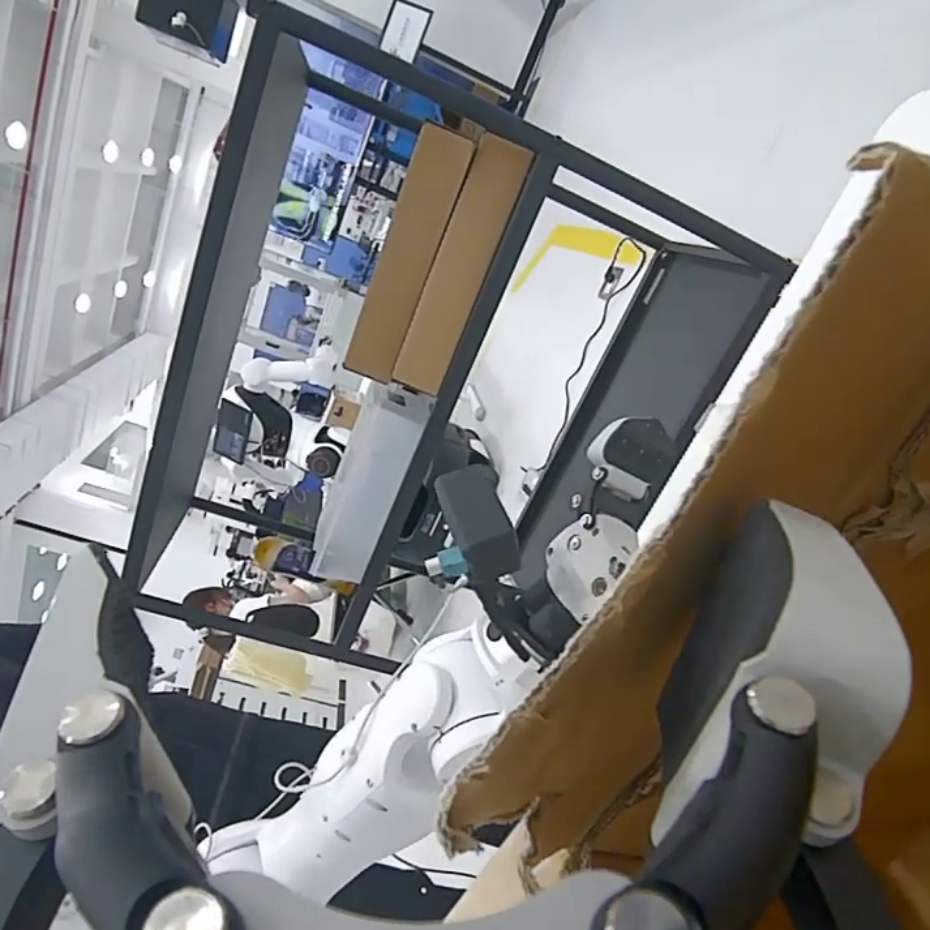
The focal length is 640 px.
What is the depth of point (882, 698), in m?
0.079
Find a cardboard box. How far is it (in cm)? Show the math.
Location: (501, 166)
Edge pixels: (410, 386), (509, 142)
Apparent size = √((509 - 410)² + (386 - 142)²) = 263 px
True size ≈ 30.7 cm
Distance = focal length · true size / apparent size = 640 · 30.7 / 263 = 74.7 cm
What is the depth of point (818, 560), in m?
0.087
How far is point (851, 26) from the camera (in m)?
1.399
